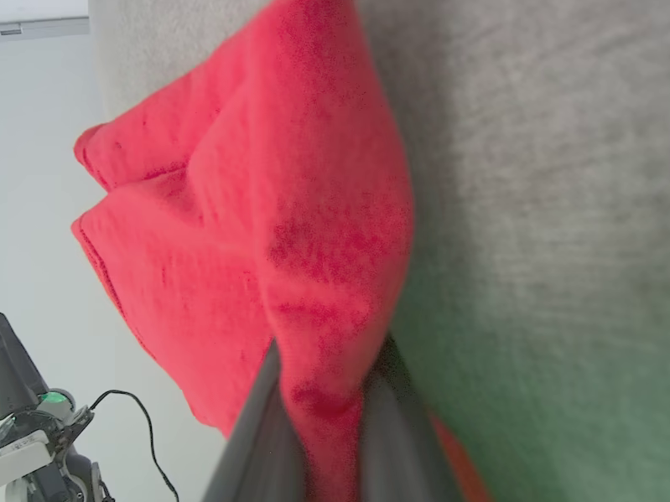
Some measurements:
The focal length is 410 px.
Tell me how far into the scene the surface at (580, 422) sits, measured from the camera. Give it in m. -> ~0.071 metres.
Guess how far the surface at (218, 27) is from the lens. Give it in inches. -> ~5.6 inches.
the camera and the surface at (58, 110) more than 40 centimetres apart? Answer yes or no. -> Yes.
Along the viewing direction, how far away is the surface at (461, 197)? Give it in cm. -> ~7.8 centimetres.
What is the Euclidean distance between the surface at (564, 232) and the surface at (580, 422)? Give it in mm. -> ~35 millimetres.
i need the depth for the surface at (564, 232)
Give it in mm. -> ~65 millimetres.
